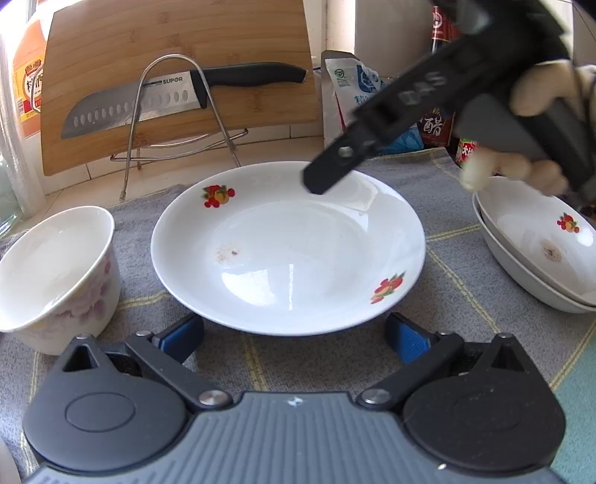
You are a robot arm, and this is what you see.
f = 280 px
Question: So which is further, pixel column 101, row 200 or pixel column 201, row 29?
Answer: pixel column 101, row 200

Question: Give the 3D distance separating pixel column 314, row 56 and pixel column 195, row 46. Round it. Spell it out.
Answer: twenty-seven centimetres

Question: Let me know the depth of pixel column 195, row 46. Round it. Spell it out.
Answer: twenty-four centimetres

